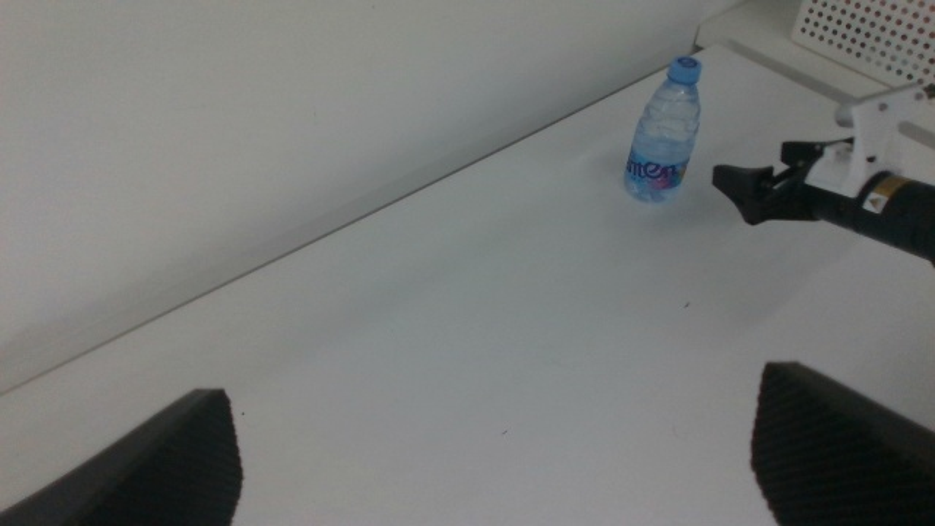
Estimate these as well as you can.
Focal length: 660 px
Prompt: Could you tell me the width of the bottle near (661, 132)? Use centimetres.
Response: Around 6.3 cm

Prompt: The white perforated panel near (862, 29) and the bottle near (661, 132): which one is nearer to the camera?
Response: The bottle

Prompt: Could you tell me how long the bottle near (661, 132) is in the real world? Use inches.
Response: Around 6.1 in

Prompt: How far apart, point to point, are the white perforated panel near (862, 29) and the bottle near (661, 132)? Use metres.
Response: Around 0.391 m

